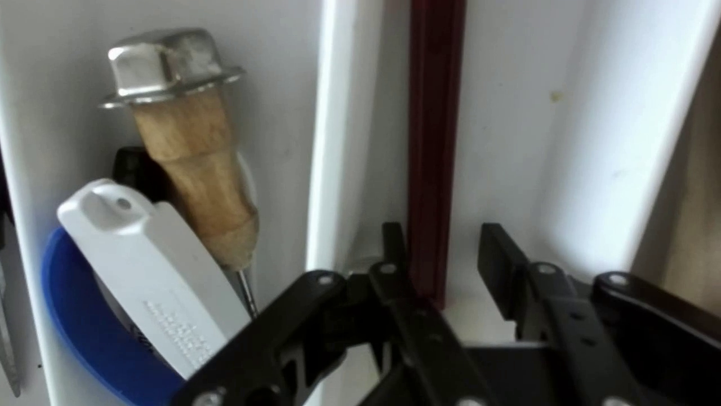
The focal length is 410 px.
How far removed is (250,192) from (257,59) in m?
0.051

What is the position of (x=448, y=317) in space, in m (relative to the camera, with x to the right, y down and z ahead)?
(0.039, 0.051, 0.187)

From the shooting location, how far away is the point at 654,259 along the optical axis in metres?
0.151

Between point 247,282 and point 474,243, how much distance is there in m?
0.095

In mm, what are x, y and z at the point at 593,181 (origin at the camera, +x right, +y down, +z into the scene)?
(80, -8, 143)

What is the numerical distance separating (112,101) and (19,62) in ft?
0.090

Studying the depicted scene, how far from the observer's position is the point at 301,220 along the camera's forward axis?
17.1cm

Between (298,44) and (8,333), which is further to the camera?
(8,333)

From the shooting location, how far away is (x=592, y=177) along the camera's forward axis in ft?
0.473

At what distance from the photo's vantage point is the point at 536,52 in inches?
5.84

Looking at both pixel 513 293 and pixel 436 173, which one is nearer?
pixel 513 293

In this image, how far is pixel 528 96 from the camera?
15.4cm

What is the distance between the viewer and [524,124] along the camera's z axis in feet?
0.515

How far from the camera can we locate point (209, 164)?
0.135m

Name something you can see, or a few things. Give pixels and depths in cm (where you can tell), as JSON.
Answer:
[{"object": "white handle", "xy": [152, 271], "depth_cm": 12.9}, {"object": "blue ring", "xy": [84, 322]}, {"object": "white divider", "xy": [332, 135], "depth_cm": 11.7}, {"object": "spatula", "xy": [432, 140], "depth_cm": 15.4}]

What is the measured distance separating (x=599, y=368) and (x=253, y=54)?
13.9cm

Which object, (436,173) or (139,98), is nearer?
(139,98)

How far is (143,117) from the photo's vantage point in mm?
124
